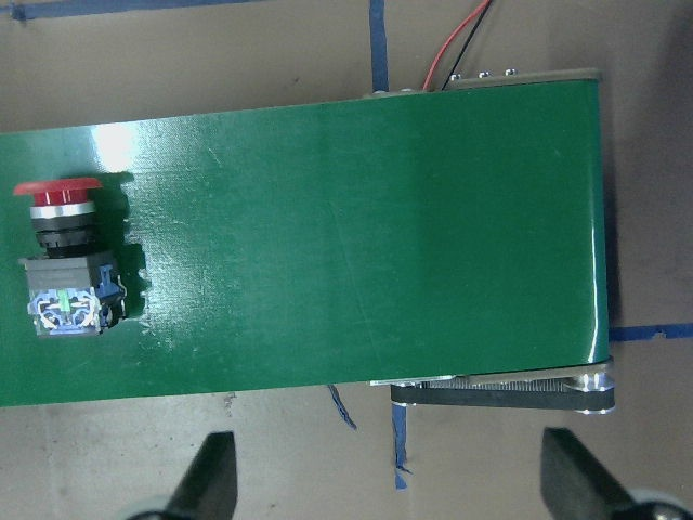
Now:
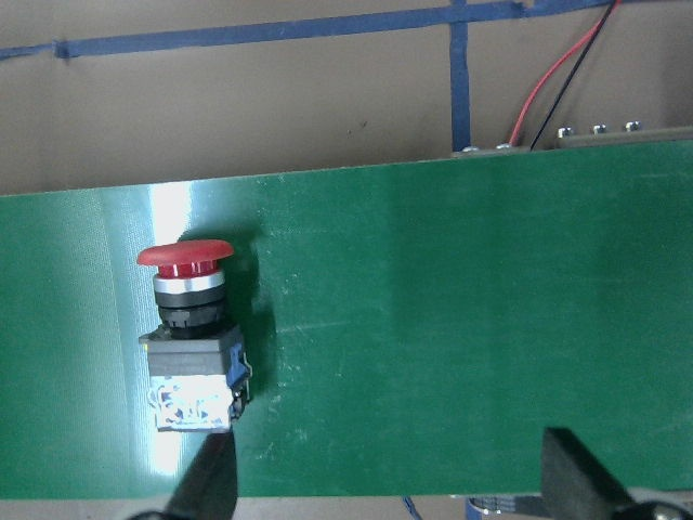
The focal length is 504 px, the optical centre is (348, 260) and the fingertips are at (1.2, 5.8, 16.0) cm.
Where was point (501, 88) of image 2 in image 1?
[414, 47]
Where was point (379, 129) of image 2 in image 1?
[309, 83]
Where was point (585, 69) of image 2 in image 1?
[484, 30]
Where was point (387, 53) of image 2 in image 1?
[315, 17]
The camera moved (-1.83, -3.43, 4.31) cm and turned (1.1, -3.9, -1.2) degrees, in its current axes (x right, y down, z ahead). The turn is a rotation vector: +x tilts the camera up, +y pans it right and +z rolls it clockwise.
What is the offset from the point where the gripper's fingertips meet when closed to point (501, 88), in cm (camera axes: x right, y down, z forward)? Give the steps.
In image 1: (414, 47)
Lens distortion: small
With the camera's turn undone = (414, 47) rotated by (-1.1, 3.9, 1.2) degrees = (453, 58)
Disparity in x = 453 - 501 = -48 px
Pixels from centre = 453 - 348 = 105 px
Depth = (focal length * move right - pixels from centre * move ahead) / disparity = (504 * (-1.83) - 105 * 4.31) / (-48) = (-922.32 - 452.55) / (-48) = -1374.87 / (-48) = 28.6 cm
Right of the camera = (x - centre x) * depth / focal length = (501 - 348) * 28.6 / 504 = 8.7 cm
Down from the camera = (y - centre y) * depth / focal length = (88 - 260) * 28.6 / 504 = -9.8 cm
Offset = (right, down, depth) - fingertips = (8.7, -9.8, 28.6) - (1.2, 5.8, 16.0) = (7.5, -15.6, 12.6) cm
If I closed now, would that point be between the fingertips? no
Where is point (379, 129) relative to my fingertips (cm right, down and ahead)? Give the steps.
In image 1: (309, 83)
Lens distortion: small
With the camera's turn undone = (309, 83) rotated by (-1.1, 3.9, 1.2) degrees = (347, 94)
Disparity in y = 94 - 129 = -35 px
Pixels from centre = 94 - 260 = -166 px
Depth = (focal length * move down - pixels from centre * move ahead) / disparity = (504 * (-3.43) - (-166) * 4.31) / (-35) = (-1728.72 - (-715.46)) / (-35) = -1013.26 / (-35) = 29.0 cm
Right of the camera = (x - centre x) * depth / focal length = (379 - 348) * 29.0 / 504 = 1.8 cm
Down from the camera = (y - centre y) * depth / focal length = (129 - 260) * 29.0 / 504 = -7.5 cm
Offset = (right, down, depth) - fingertips = (1.8, -7.5, 29.0) - (1.2, 5.8, 16.0) = (0.6, -13.3, 13.0) cm
If I closed now, would that point be between the fingertips? no
